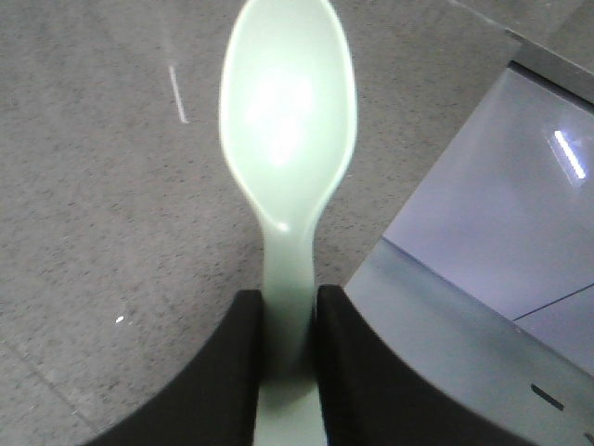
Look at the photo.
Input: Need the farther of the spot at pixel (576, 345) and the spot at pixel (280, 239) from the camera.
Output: The spot at pixel (576, 345).
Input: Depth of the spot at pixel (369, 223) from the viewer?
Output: Roughly 52.9 cm.
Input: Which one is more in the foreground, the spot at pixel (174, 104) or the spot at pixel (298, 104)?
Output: The spot at pixel (298, 104) is nearer.
